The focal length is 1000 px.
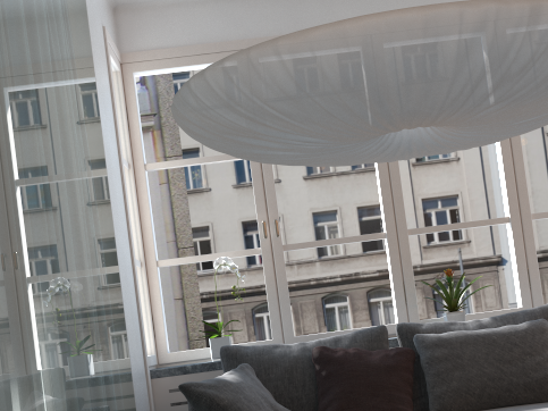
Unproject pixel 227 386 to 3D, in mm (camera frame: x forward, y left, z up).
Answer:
(4376, 206, -796)

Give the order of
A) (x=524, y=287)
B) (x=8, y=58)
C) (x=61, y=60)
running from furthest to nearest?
1. (x=524, y=287)
2. (x=61, y=60)
3. (x=8, y=58)

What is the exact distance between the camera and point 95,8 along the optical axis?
495 cm

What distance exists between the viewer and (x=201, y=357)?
5385 millimetres

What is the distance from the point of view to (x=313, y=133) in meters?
2.89

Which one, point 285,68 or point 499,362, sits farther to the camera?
point 499,362

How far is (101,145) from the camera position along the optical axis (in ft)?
14.8

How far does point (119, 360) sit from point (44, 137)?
3.99ft

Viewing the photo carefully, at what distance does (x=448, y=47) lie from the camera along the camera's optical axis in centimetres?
252

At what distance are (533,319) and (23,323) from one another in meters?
2.90

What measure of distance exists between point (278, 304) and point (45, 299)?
2576 mm

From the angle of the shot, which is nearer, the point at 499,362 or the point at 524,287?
the point at 499,362

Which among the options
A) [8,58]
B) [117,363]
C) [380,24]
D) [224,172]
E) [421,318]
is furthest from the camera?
[224,172]

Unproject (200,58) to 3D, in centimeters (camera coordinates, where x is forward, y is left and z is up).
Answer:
(560, 40, 79)

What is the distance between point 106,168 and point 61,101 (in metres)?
0.88

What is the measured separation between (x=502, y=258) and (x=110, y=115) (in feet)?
178

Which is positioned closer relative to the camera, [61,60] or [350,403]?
[61,60]

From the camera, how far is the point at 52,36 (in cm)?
370

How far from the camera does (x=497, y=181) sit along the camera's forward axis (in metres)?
57.8

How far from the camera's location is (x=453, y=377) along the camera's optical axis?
4.52 m

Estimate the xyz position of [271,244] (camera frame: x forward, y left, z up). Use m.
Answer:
(5.48, 0.01, -0.22)

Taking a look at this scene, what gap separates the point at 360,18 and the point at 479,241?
56.6 m

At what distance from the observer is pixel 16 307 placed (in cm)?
261
